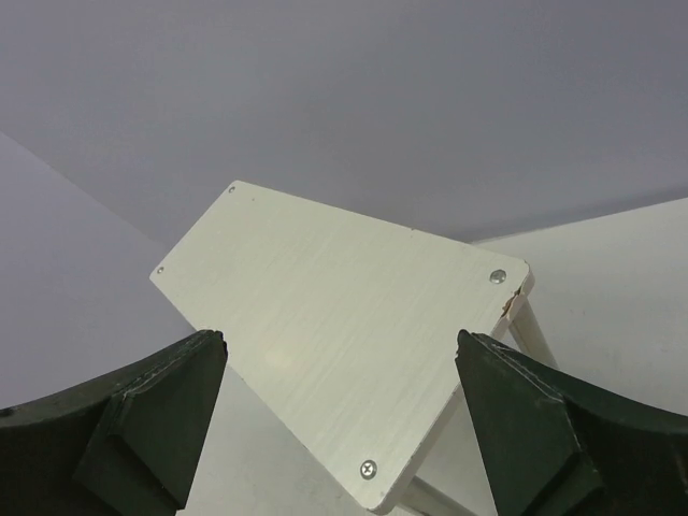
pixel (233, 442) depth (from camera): 31.4 inches
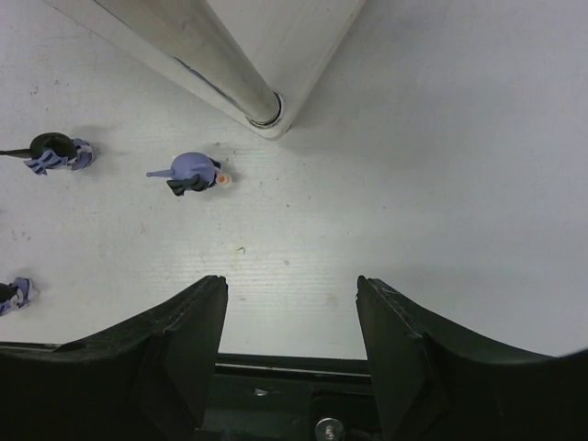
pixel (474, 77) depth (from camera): 12.1 inches
